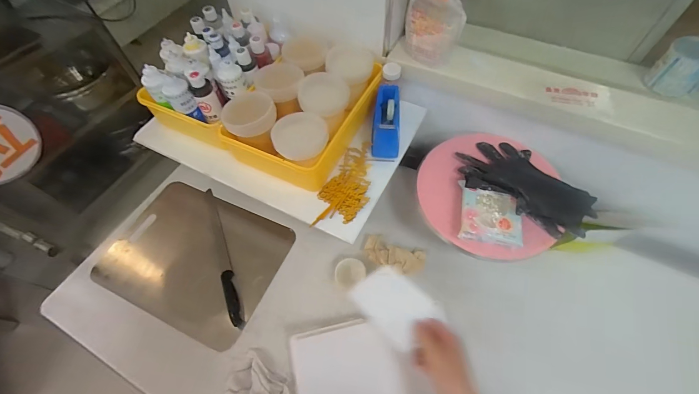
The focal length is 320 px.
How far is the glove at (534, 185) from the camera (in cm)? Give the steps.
Edges: (455, 156), (585, 232)
Real size: about 30.4 cm
Size in pixels = sqrt((585 - 455)^2 + (232 - 156)^2) = 151 px
Depth = focal length * real size / size in pixels = 320 * 30.4 / 151 = 64.4 cm
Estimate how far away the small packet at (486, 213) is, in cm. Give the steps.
Edges: (459, 180), (522, 246)
Real size: about 17.5 cm
Size in pixels = sqrt((522 - 459)^2 + (246 - 180)^2) = 91 px
Depth = focal length * real size / size in pixels = 320 * 17.5 / 91 = 61.5 cm
